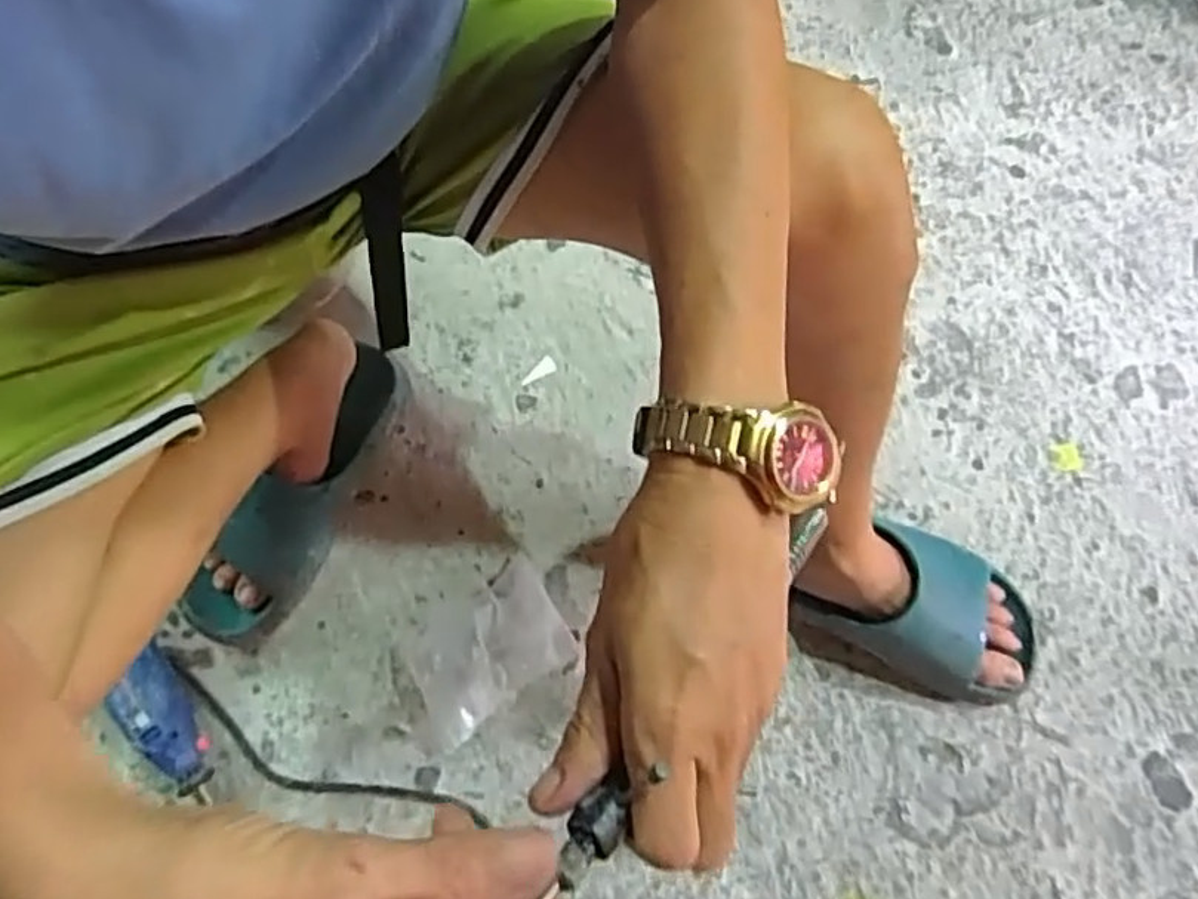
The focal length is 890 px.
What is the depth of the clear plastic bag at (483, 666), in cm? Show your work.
Opposite edges: (413, 731), (566, 619)
True span ≈ 15.5 cm
Apparent span = √((566 − 413)² + (731 − 619)²) = 190 px
Depth = focal length × true span ÷ apparent span = 890 × 15.5 ÷ 190 = 72.6 cm
